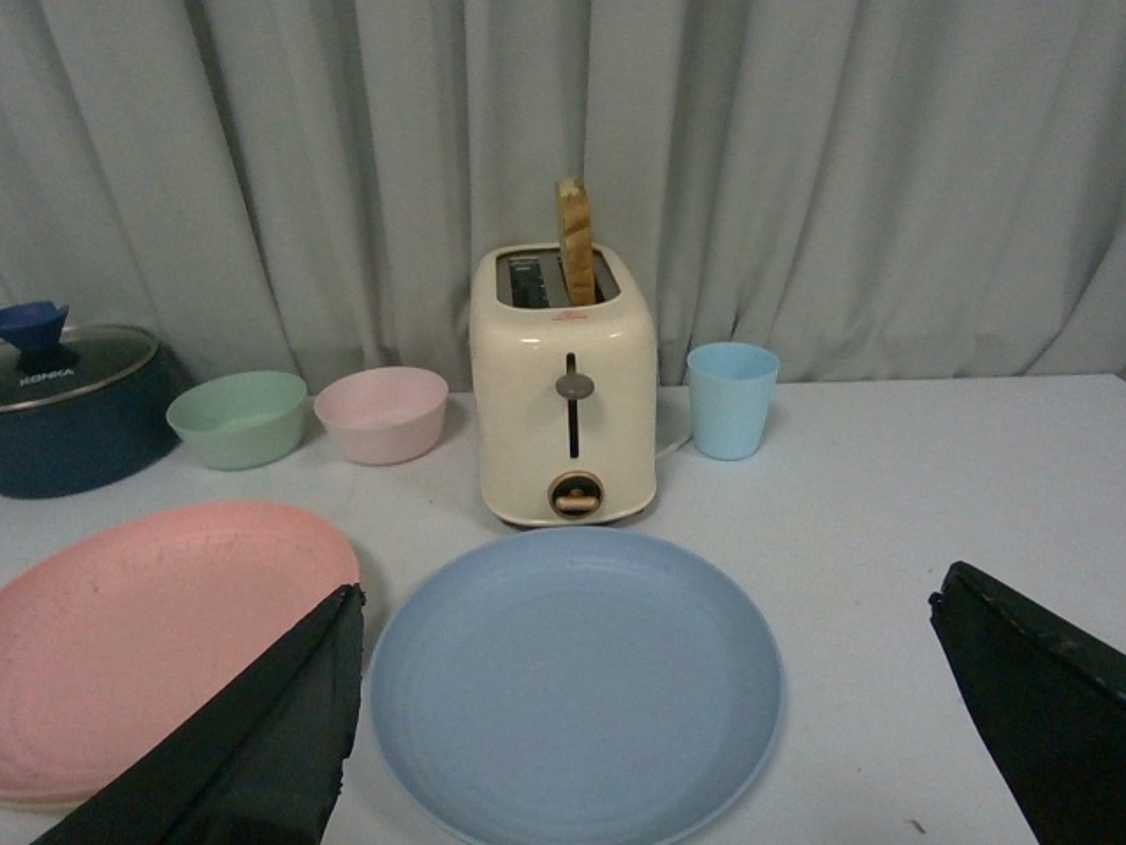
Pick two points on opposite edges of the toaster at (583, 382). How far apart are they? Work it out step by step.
Physical size: about 12.5 cm
Edge pixels: (473, 387), (654, 380)
Apparent size = sqrt((654 - 473)^2 + (387 - 380)^2) = 181 px
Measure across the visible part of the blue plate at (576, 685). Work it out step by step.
Physical size: about 22.1 cm
Edge pixels: (372, 685), (782, 685)
Apparent size = 782 - 372 = 410 px
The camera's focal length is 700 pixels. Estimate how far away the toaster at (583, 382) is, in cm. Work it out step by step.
Depth = focal length * physical size / apparent size = 700 * 12.5 / 181 = 48.3 cm
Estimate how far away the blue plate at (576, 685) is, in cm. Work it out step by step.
Depth = focal length * physical size / apparent size = 700 * 22.1 / 410 = 37.7 cm
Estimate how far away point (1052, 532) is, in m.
0.516
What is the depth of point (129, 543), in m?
0.496
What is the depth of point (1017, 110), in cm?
57.3
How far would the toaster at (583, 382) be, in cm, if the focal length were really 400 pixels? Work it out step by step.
Depth = focal length * physical size / apparent size = 400 * 12.5 / 181 = 27.6 cm
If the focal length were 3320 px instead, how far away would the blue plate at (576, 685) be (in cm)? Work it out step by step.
Depth = focal length * physical size / apparent size = 3320 * 22.1 / 410 = 179.0 cm
